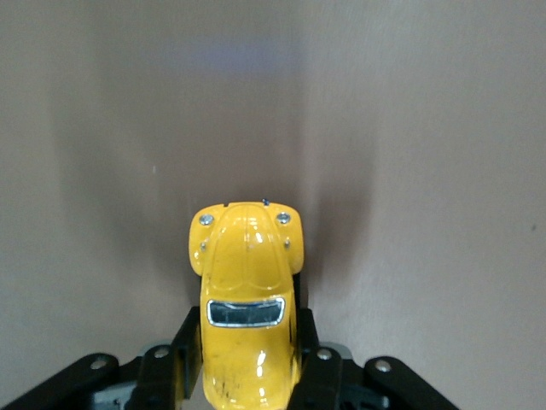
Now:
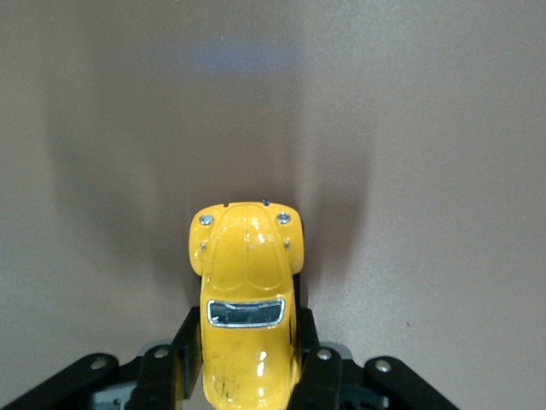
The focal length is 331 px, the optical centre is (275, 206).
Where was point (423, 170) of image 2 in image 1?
[377, 314]
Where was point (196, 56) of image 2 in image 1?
[174, 225]
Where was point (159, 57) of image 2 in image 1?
[143, 225]
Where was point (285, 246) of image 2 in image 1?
moved
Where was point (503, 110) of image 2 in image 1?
[445, 266]
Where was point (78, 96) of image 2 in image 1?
[76, 255]
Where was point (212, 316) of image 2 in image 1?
moved
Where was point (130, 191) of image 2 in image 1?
[124, 329]
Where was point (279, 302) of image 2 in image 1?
moved
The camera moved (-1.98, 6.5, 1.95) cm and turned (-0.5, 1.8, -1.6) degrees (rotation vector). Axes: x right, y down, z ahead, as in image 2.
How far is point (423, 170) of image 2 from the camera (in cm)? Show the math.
Same point in image 1: (377, 314)
Lens distortion: small
Corrected for the turn = (377, 314) rotated by (0.5, -1.8, 1.6) degrees = (362, 312)
Parallax in y = 312 - 170 = 142 px
Pixels from centre = 312 - 206 = 106 px
Depth = (focal length × move down - pixels from centre × move ahead) / parallax = (331 × 6.5 - 106 × 1.95) / 142 = (2151.5 - 206.7) / 142 = 1944.8 / 142 = 13.7 cm
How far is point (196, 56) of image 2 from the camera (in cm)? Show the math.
Same point in image 1: (174, 225)
Lens distortion: small
Corrected for the turn = (174, 225) rotated by (0.5, -1.8, 1.6) degrees = (162, 219)
Parallax in y = 219 - 56 = 163 px
Pixels from centre = 219 - 206 = 13 px
Depth = (focal length × move down - pixels from centre × move ahead) / parallax = (331 × 6.5 - 13 × 1.95) / 163 = (2151.5 - 25.35) / 163 = 2126.15 / 163 = 13.0 cm
